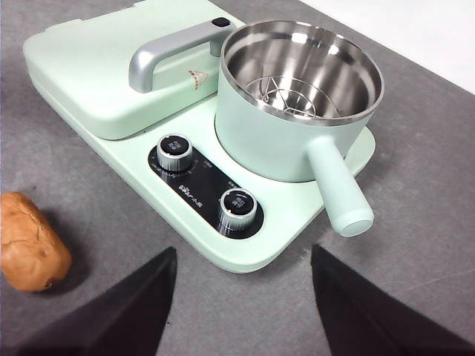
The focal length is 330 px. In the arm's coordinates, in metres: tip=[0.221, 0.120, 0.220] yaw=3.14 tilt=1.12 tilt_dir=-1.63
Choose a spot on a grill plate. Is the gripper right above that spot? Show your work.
Grill plate: at (111, 73)
Spot straight below the gripper: below the image
Error right in the image ≈ -0.128 m
Error up in the image ≈ 0.253 m
Image right, in the arm's axes = (cos(yaw), sin(yaw)) = (cos(3.14), sin(3.14)) = (-1.000, 0.002)
Image up, in the arm's axes = (-sin(yaw), cos(yaw)) = (-0.002, -1.000)
Move = error right * image right + error up * image up = -0.128 * (-1.000, 0.002) + 0.253 * (-0.002, -1.000) = (0.127, -0.253) m
Target = tip + move = (0.221, 0.120) + (0.127, -0.253) = (0.348, -0.133) m
Distance to move = sqrt(0.127^2 + (-0.253)^2) = 0.283 m
Lined up (within 0.02 m)? 0.283 >= 0.02, so no
